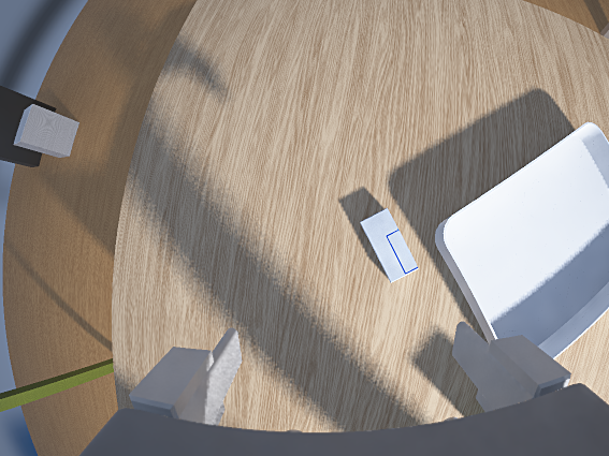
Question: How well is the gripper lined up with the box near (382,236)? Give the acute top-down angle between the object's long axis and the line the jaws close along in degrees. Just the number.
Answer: 64

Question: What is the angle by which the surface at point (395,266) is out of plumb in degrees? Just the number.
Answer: 90

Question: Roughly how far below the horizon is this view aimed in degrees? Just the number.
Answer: 73

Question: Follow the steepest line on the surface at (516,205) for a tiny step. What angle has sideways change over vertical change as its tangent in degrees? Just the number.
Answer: 90

